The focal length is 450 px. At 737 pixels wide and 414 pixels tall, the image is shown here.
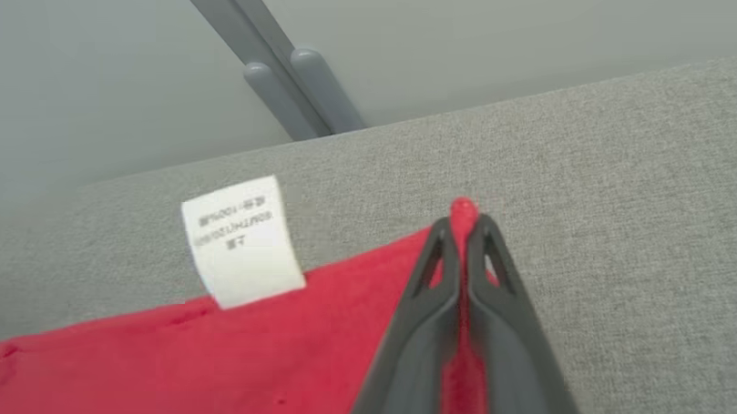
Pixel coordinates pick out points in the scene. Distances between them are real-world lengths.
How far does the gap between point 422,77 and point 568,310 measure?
480 mm

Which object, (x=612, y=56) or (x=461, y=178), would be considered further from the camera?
(x=612, y=56)

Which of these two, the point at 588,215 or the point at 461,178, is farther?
the point at 461,178

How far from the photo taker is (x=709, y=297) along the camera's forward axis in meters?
0.154

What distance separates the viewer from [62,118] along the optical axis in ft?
2.372

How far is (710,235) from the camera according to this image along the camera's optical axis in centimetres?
16.6

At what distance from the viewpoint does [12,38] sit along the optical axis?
60.1 cm

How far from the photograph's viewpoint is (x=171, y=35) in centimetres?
57.9

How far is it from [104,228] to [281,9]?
332 mm

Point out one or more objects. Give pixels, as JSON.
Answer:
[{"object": "white care label", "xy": [240, 240]}]

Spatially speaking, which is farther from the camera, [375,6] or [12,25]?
[12,25]

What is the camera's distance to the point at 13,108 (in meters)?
0.711

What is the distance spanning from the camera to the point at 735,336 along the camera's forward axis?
0.473 feet

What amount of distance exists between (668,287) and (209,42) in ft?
1.880

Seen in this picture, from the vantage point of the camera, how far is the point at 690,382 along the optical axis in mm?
143

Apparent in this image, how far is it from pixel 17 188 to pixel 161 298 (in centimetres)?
81.1

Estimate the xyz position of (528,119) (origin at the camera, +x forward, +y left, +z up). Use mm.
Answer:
(241, -89, 49)

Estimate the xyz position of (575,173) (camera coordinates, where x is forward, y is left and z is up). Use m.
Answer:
(0.207, -0.100, 0.016)
